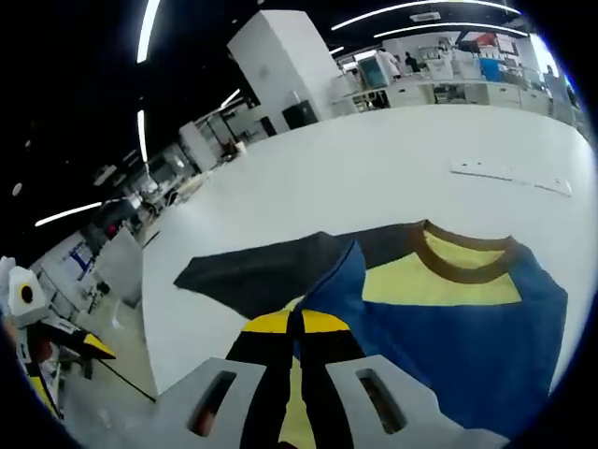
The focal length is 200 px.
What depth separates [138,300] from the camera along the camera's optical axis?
107.5 cm

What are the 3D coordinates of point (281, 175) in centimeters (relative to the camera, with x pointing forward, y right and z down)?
(57.6, -4.0, -15.0)

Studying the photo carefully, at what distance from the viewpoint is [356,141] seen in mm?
533

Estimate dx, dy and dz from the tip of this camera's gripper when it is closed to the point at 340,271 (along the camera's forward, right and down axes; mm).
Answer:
(5, 20, -24)

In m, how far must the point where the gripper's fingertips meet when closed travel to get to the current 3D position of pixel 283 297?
0.109

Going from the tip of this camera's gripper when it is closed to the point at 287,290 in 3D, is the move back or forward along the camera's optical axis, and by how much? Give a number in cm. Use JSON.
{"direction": "forward", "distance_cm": 10.8}

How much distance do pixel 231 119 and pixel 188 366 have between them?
5886 millimetres

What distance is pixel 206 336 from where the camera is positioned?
22.9 centimetres

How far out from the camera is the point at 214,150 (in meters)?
5.218

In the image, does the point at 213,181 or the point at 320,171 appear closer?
the point at 320,171

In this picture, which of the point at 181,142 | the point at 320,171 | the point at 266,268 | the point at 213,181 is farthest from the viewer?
the point at 181,142

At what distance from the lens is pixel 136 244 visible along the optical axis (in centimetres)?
112.1

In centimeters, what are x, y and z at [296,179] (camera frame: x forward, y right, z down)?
(50.1, 0.4, -12.0)

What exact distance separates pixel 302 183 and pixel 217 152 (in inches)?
226.22

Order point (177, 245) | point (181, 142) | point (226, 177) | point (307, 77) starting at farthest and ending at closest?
point (181, 142) → point (307, 77) → point (226, 177) → point (177, 245)

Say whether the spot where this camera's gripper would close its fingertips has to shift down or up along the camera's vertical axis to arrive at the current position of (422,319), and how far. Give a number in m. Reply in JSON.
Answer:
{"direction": "down", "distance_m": 0.027}

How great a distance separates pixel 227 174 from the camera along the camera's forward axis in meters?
0.995

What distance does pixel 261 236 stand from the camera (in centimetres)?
36.5

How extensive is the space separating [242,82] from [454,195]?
3652 millimetres

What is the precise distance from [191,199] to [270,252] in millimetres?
910

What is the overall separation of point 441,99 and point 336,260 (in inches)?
188.57

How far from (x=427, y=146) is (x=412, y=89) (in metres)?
1.830

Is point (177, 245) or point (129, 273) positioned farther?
point (129, 273)

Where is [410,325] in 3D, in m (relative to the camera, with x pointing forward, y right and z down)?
(0.136, 0.101, 0.087)

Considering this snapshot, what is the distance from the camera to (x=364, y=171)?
376mm

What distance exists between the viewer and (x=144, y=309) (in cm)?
36.1

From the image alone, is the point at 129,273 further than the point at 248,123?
No
